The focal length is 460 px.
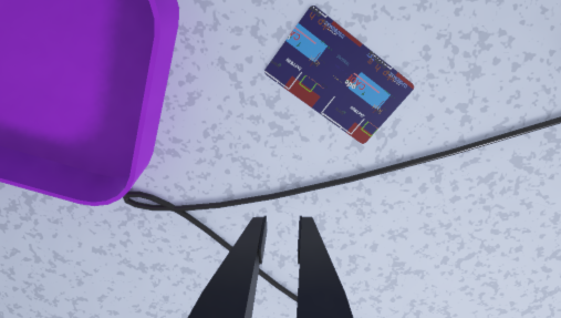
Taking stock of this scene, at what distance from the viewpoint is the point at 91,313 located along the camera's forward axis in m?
0.416

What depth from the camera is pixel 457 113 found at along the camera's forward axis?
306mm

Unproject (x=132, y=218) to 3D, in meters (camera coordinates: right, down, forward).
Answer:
(-0.114, 0.047, 0.366)

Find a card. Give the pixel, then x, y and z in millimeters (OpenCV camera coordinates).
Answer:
(338,75), at (38, -54, 300)

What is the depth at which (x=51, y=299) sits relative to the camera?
1.352ft

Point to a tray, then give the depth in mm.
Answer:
(6, 47), 309 mm

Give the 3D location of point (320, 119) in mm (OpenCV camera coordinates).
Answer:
(28, -27, 316)

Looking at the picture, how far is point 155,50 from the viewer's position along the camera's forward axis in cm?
26.6

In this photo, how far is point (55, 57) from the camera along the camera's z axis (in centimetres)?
30.9

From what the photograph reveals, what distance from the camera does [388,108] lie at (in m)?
0.307

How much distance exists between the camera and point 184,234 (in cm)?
36.9

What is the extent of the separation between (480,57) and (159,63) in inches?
7.85

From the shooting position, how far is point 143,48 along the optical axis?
0.302 meters
